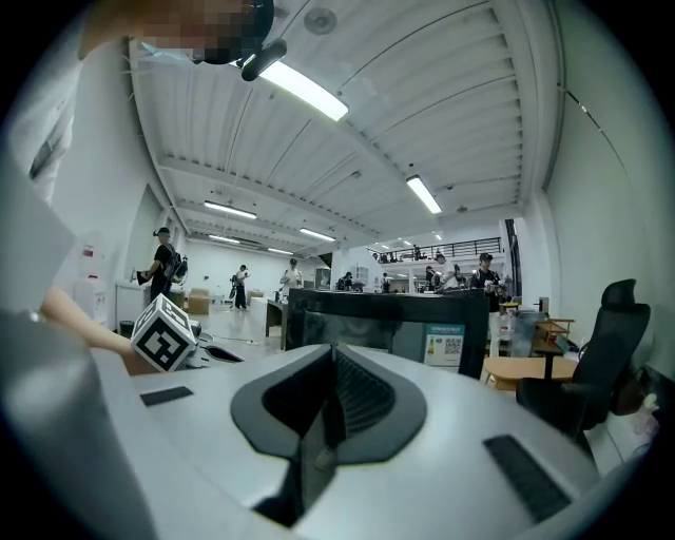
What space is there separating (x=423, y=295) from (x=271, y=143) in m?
2.454

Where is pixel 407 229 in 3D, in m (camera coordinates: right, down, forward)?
(1.737, -0.933, 3.737)

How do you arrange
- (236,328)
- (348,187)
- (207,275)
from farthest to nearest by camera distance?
(207,275), (236,328), (348,187)

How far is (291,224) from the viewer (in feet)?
14.160

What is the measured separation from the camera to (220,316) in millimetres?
3659

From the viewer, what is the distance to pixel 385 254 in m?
4.435

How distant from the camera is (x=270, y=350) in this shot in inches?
90.12

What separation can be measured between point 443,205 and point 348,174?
2.002 metres

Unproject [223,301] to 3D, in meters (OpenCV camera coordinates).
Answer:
(-3.654, 1.093, 4.410)

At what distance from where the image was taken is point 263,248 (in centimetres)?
471.7

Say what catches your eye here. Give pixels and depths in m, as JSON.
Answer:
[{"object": "fridge", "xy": [390, 322], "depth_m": 0.263}]

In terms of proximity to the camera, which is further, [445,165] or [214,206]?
[214,206]

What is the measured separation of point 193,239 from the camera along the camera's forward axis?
384.5cm

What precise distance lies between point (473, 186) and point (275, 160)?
318.2cm

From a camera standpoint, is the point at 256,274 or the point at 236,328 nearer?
the point at 236,328

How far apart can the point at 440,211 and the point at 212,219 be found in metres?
5.552

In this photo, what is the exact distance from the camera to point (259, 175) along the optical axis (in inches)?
93.19

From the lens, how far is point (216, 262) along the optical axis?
4.234 m
